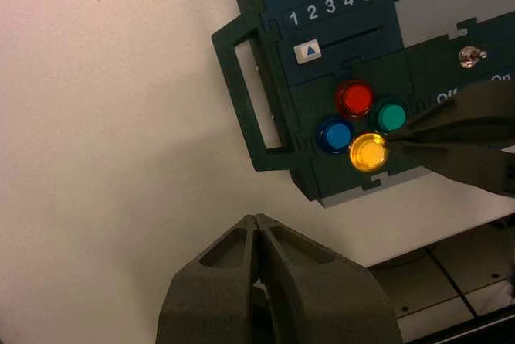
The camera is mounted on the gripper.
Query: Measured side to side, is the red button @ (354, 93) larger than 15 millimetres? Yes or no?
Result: Yes.
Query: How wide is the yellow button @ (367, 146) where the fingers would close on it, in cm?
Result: 3.0 centimetres.
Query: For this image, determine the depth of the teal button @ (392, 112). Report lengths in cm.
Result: 27.1 centimetres.
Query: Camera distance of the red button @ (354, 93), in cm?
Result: 26.6 centimetres.
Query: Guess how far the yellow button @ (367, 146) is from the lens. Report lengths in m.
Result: 0.277 metres.
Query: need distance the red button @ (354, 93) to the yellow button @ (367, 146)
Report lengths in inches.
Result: 1.8 inches.
